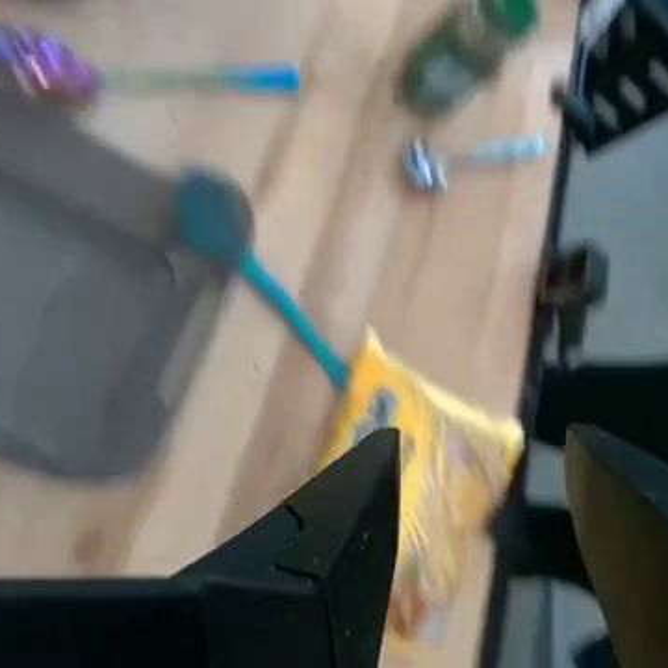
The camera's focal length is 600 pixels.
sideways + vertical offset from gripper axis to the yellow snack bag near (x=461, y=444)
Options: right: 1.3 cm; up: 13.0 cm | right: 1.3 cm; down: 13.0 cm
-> right: 1.3 cm; down: 13.0 cm
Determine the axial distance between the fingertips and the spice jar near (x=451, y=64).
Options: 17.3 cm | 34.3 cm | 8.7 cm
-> 34.3 cm
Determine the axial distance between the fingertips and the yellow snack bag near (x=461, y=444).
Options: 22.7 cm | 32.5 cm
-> 22.7 cm
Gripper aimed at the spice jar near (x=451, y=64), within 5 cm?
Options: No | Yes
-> No
